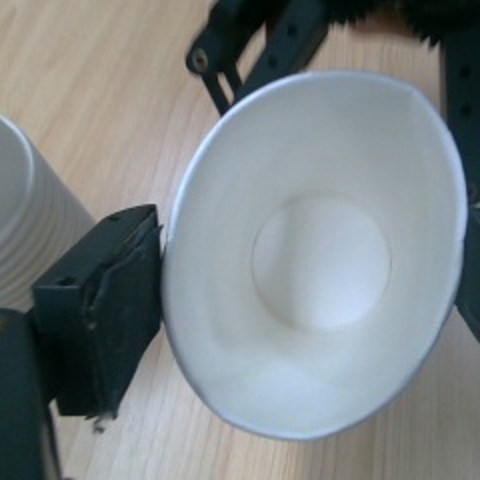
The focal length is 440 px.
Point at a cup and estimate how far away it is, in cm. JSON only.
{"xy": [315, 255], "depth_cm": 12.4}
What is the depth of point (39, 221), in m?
0.154
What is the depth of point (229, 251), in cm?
11.4
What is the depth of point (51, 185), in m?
0.164
